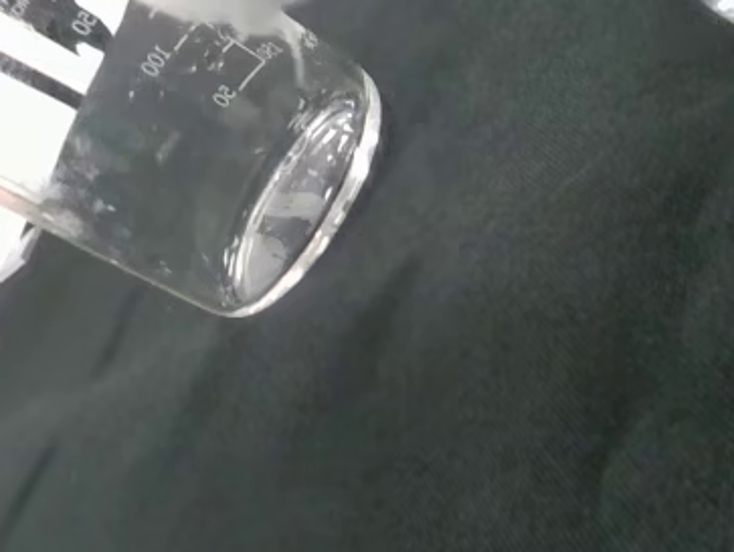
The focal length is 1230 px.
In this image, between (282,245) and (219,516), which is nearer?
(219,516)

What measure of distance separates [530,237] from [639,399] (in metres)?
0.04

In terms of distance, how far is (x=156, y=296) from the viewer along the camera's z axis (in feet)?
1.09

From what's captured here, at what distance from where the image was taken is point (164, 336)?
0.31 metres

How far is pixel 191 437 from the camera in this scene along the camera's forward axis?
0.843 ft

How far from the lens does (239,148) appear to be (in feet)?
0.83

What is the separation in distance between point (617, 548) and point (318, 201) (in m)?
0.13

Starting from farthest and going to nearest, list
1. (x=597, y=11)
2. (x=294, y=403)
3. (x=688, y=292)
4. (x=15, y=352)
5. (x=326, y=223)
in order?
1. (x=15, y=352)
2. (x=326, y=223)
3. (x=294, y=403)
4. (x=597, y=11)
5. (x=688, y=292)

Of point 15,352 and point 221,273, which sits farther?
point 15,352

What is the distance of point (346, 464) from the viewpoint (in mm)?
193

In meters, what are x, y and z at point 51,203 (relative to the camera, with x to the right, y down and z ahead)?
(-0.061, -0.014, 0.246)

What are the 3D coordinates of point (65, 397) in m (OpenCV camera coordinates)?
(-0.085, 0.034, 0.359)

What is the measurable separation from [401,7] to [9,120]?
0.302 ft

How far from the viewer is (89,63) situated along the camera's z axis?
23.9cm

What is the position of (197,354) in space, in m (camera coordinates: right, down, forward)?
(-0.038, 0.018, 0.281)

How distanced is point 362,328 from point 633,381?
0.08 meters

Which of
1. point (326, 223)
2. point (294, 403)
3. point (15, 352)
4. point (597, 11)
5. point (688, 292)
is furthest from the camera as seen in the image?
point (15, 352)

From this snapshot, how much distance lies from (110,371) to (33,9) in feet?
0.41

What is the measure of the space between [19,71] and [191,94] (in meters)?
0.03

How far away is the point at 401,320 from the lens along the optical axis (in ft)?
0.66

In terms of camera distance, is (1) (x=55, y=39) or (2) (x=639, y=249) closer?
(2) (x=639, y=249)

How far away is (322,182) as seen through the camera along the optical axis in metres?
0.25

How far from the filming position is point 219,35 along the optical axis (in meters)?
0.24
